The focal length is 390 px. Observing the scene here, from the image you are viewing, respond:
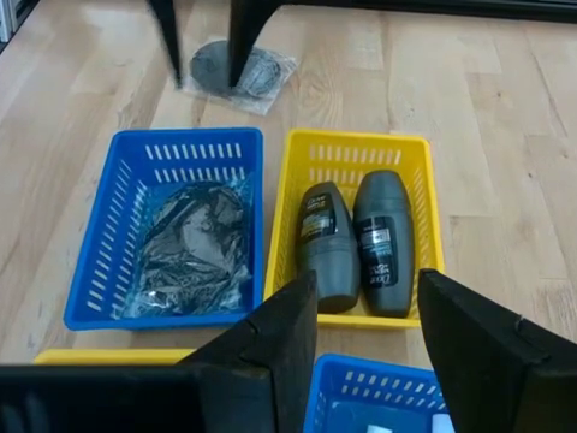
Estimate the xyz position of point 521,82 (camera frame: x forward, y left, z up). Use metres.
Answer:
(0.416, -0.264, 0.153)

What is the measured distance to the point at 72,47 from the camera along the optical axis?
1.509 ft

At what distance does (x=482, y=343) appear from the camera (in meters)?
0.066

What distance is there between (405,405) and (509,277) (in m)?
0.138

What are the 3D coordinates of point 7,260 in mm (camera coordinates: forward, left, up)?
(323, 215, -34)

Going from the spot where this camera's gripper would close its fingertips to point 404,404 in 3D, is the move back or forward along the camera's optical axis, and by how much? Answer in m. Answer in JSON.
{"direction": "forward", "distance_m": 0.133}

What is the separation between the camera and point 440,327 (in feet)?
0.281

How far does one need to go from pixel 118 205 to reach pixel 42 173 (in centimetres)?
11.9

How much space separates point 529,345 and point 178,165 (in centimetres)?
30.4

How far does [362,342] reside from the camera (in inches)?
10.97

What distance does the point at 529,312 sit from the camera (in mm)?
282

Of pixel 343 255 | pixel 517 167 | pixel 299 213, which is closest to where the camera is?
pixel 343 255

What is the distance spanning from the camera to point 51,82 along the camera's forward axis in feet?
1.412

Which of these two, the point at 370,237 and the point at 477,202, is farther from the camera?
the point at 477,202

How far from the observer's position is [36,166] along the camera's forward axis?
37.1cm

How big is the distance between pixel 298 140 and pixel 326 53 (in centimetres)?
19.2

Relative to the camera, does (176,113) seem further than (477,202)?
Yes

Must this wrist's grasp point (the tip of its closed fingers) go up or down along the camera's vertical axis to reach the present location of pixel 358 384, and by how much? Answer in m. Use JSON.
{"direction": "down", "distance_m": 0.082}

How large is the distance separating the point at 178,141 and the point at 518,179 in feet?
0.997

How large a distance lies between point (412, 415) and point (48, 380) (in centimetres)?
25.7

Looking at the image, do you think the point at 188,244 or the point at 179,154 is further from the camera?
the point at 179,154

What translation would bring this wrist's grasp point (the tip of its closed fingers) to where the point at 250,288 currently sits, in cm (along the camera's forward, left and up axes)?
(14.7, 4.6, -2.6)

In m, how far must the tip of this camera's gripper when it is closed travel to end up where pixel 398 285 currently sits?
0.173

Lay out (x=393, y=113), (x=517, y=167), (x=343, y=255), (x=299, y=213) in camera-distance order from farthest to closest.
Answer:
(x=393, y=113) → (x=517, y=167) → (x=299, y=213) → (x=343, y=255)

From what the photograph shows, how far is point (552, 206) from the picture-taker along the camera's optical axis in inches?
12.99

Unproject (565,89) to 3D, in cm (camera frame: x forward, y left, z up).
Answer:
(40.9, -31.3, 14.4)

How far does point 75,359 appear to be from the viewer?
226 mm
